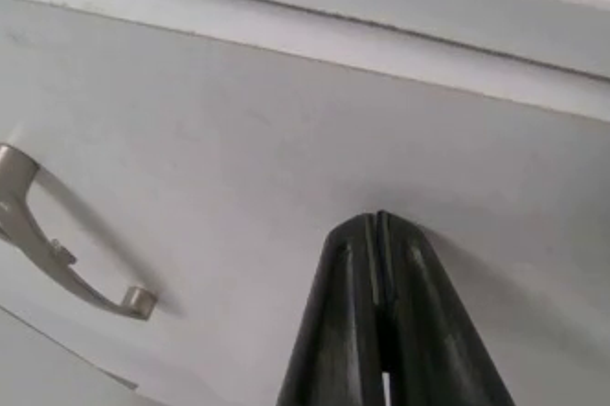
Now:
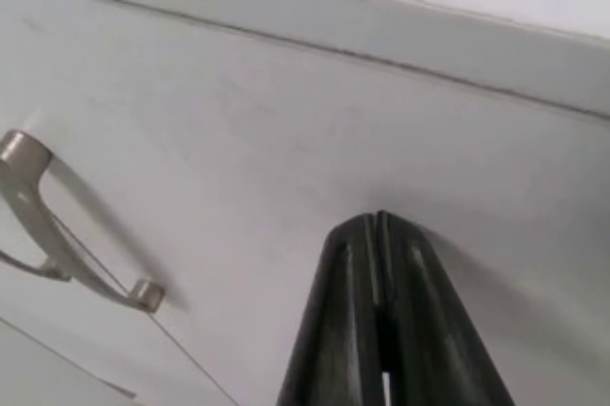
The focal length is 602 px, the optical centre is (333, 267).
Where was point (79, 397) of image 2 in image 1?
[81, 390]
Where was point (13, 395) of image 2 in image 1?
[15, 388]
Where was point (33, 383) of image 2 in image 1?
[35, 375]
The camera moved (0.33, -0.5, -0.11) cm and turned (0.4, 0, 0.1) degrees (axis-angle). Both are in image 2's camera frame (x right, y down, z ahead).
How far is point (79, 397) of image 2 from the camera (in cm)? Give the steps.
Same point in image 1: (81, 390)
Lens distortion: small
With the camera's turn undone = (81, 390) rotated by (-0.4, 0, -0.1) degrees = (81, 395)
Shift in x = 81 − 79 = 2 px, too small to triangulate
Estimated depth ≈ 107.5 cm
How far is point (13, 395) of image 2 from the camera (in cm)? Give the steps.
Same point in image 1: (15, 388)
Lens distortion: small
With the camera's turn undone = (15, 388) rotated by (-0.4, 0, -0.1) degrees = (15, 393)
Shift in x = 15 − 13 = 2 px, too small to triangulate
Estimated depth ≈ 109.2 cm
